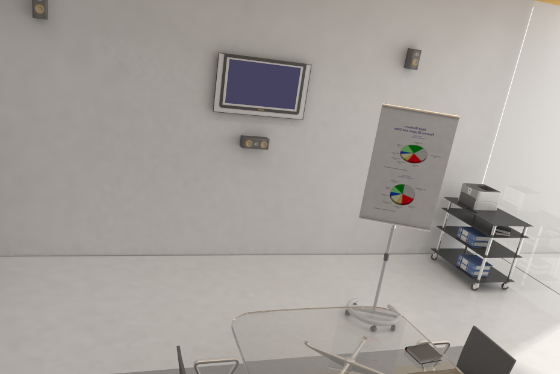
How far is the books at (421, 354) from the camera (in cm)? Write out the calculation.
Endpoints: (405, 348), (442, 356)
Physical size ≈ 24.8 cm
Size in pixels = sqrt((442 - 405)^2 + (356 - 348)^2) = 38 px
Focal length ≈ 530 px
Depth = focal length * physical size / size in pixels = 530 * 24.8 / 38 = 345.9 cm
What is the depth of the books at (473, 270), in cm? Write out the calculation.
Endpoints: (456, 264), (489, 272)
Physical size ≈ 40.7 cm
Size in pixels = sqrt((489 - 456)^2 + (272 - 264)^2) = 34 px
Depth = focal length * physical size / size in pixels = 530 * 40.7 / 34 = 634.4 cm
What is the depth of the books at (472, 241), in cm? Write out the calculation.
Endpoints: (457, 236), (487, 243)
Physical size ≈ 38.8 cm
Size in pixels = sqrt((487 - 457)^2 + (243 - 236)^2) = 31 px
Depth = focal length * physical size / size in pixels = 530 * 38.8 / 31 = 663.4 cm
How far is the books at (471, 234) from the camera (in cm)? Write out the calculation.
Endpoints: (457, 235), (489, 237)
Physical size ≈ 39.2 cm
Size in pixels = sqrt((489 - 457)^2 + (237 - 235)^2) = 32 px
Depth = focal length * physical size / size in pixels = 530 * 39.2 / 32 = 649.2 cm
